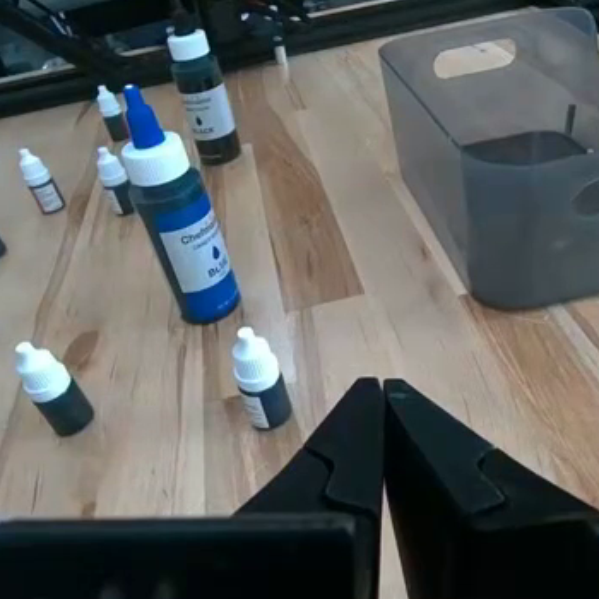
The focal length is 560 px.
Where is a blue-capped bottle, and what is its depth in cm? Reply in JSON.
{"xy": [180, 225], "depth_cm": 25.5}
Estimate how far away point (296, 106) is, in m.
0.517
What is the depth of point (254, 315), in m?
0.294
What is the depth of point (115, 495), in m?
0.221
